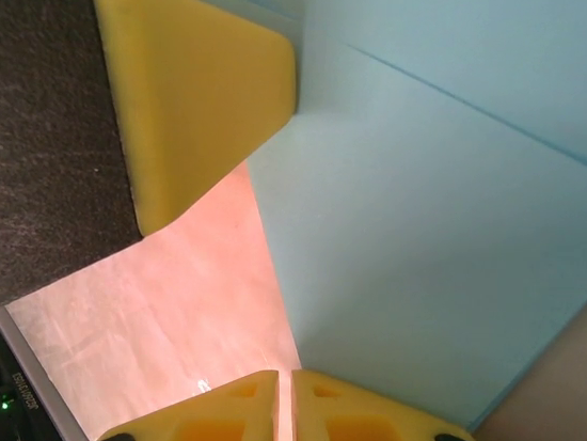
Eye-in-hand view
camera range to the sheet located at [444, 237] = 6.8 centimetres
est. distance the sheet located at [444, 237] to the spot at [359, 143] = 2.2 centimetres
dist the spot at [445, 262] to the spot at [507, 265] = 0.9 centimetres
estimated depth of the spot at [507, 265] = 6.2 centimetres
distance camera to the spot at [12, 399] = 29.7 centimetres
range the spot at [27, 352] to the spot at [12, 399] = 3.7 centimetres
